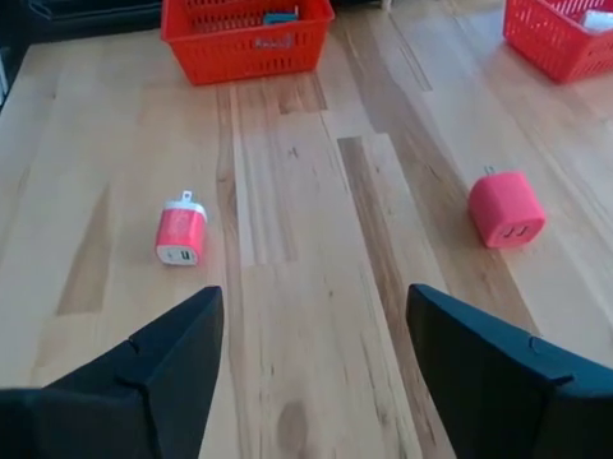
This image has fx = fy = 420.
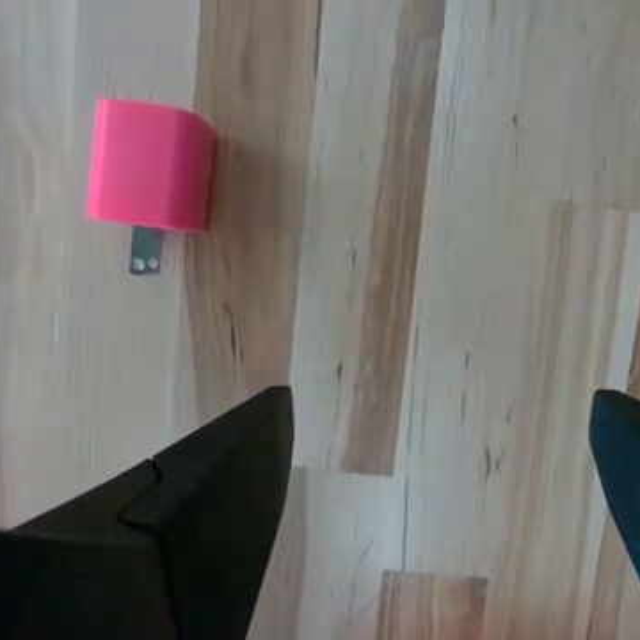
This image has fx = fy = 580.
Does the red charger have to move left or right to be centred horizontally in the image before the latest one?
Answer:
Right.
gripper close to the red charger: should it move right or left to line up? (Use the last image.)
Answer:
Left.
